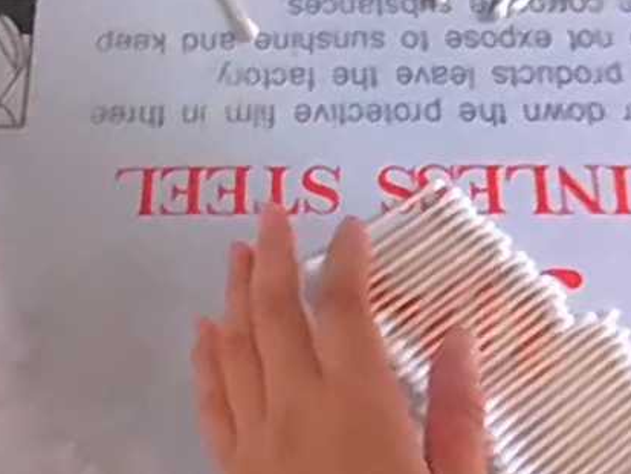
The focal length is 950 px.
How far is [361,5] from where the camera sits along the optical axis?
44.0cm

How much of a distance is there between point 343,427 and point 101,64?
21.0 cm

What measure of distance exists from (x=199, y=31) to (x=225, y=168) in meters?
0.07

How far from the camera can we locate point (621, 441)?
0.37 metres

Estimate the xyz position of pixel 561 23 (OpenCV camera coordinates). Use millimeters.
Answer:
(112, -97, 440)

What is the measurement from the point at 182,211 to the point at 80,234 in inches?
1.73

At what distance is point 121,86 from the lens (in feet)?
1.38

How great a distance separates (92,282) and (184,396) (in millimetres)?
61

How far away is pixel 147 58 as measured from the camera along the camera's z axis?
427mm

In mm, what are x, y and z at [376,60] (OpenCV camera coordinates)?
(27, -80, 430)

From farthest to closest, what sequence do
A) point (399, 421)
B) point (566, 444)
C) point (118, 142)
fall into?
point (118, 142) > point (566, 444) > point (399, 421)

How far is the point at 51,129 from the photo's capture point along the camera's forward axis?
0.41m

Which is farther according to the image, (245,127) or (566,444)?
(245,127)

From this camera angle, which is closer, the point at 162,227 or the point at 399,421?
the point at 399,421

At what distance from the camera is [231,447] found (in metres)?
0.33

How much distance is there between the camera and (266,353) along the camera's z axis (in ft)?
1.09

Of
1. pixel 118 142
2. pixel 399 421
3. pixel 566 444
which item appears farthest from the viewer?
pixel 118 142

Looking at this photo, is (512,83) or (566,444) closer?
(566,444)

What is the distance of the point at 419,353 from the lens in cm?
38.2

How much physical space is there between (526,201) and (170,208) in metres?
0.15

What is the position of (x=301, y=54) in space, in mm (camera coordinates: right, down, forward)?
(-6, -83, 430)

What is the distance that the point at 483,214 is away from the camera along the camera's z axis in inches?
15.93

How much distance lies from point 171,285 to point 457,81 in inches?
6.13
